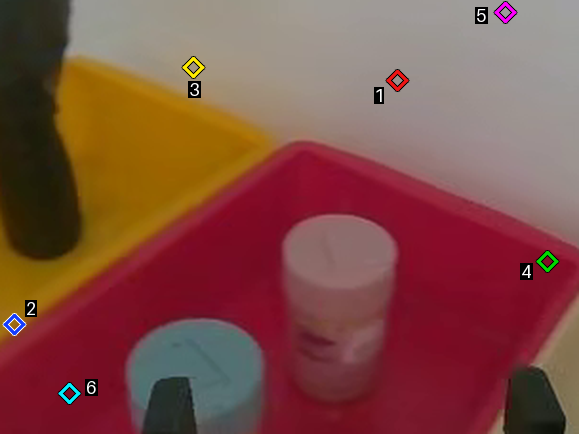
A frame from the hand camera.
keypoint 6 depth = 33 cm
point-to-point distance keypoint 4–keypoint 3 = 29 cm
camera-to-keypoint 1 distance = 43 cm
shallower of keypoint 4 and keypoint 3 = Keypoint 4
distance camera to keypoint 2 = 31 cm
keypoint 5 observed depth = 37 cm
